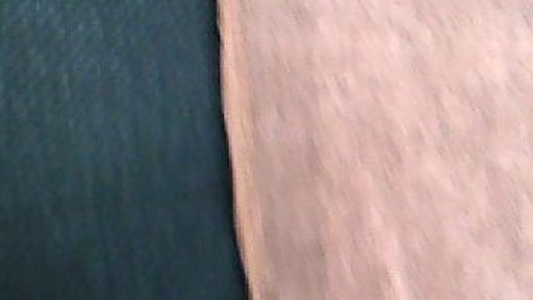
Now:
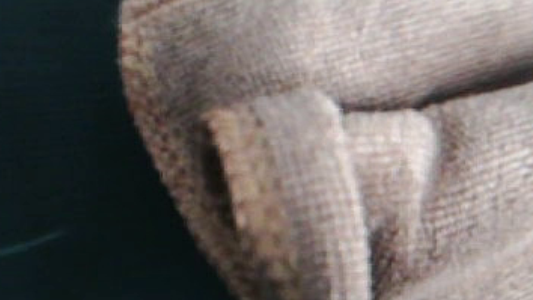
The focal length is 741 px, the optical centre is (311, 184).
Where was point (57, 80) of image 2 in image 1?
out of view
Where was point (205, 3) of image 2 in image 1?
out of view
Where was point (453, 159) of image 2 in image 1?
out of view
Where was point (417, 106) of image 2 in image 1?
out of view
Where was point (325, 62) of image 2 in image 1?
out of view
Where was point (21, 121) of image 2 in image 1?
out of view
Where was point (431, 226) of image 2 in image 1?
out of view
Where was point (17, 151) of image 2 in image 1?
out of view
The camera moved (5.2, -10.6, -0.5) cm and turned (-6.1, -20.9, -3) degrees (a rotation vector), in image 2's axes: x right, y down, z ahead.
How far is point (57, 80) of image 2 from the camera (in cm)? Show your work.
In image 1: out of view, so can't triangulate
Depth by eye ≈ 12.7 cm
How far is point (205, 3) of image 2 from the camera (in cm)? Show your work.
In image 1: out of view, so can't triangulate
Depth by eye ≈ 13.1 cm
